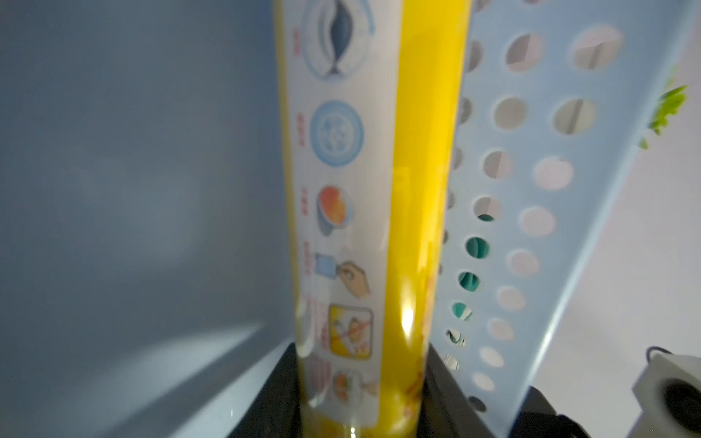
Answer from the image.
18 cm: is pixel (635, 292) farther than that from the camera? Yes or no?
yes
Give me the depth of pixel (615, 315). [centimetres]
Roughly 37.0 cm from the viewpoint.
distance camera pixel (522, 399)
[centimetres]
Maybe 10.6 cm.
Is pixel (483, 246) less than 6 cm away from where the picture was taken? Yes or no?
no
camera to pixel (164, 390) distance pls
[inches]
Roughly 2.7 in.
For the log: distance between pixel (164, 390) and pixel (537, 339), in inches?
That's roughly 5.0 in.
